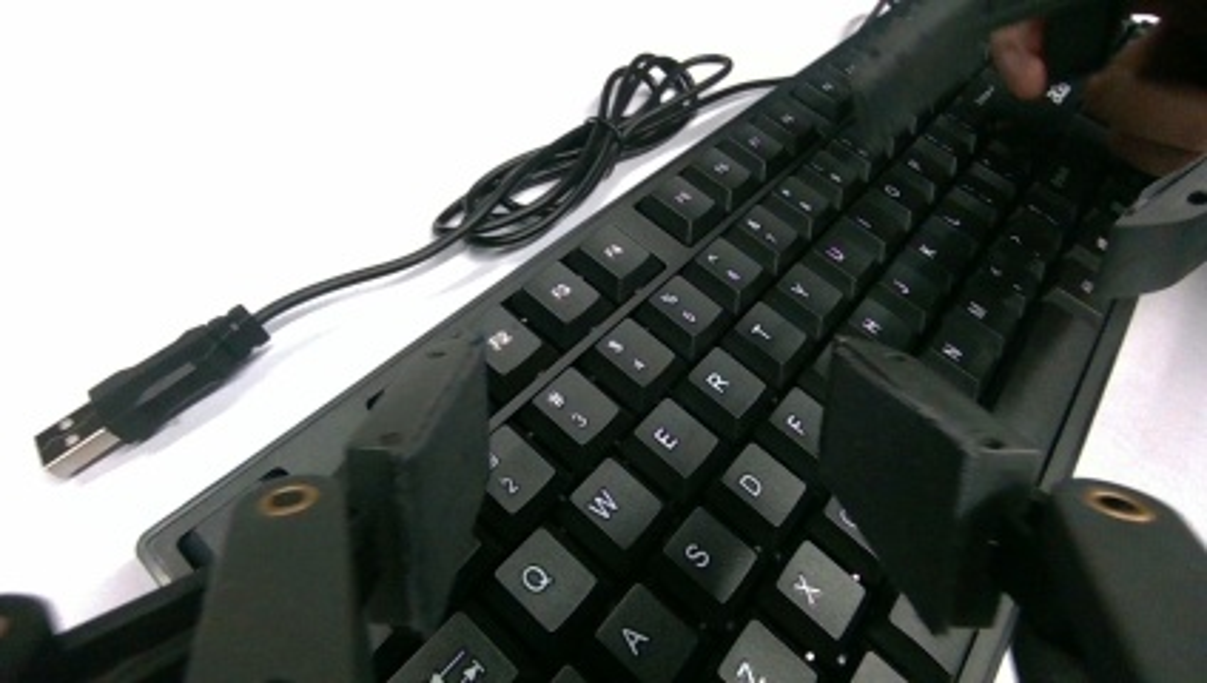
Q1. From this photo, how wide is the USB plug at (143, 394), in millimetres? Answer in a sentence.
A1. The span of the USB plug at (143, 394) from edge to edge is 12 millimetres.

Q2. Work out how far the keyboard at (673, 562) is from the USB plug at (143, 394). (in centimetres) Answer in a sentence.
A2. The Euclidean distance from the keyboard at (673, 562) to the USB plug at (143, 394) measures 11.3 centimetres.

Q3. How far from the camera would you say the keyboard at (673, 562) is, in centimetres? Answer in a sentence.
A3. The camera is separated from the keyboard at (673, 562) by 11.2 centimetres.

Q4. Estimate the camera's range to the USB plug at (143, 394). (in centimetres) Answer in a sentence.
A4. Relative to the camera, the USB plug at (143, 394) sits at a depth of 12.7 centimetres.

